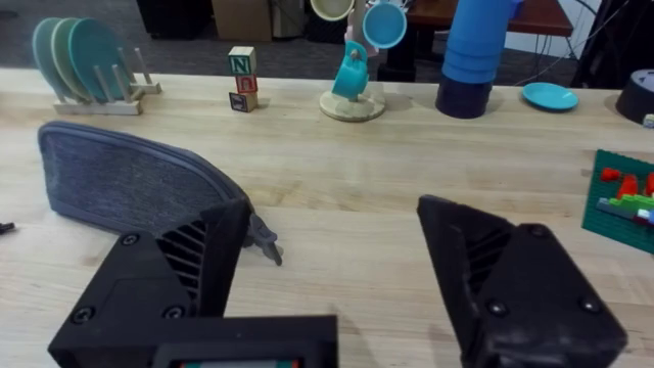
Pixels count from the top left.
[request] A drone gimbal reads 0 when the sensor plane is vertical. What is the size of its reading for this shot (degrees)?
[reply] about 41 deg
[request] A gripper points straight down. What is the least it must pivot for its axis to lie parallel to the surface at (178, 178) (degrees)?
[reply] about 31 deg
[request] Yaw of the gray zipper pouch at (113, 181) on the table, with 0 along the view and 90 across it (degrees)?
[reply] about 72 deg
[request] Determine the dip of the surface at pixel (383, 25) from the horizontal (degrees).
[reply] about 86 deg
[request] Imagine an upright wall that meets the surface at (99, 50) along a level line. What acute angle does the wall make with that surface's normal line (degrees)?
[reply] about 81 deg
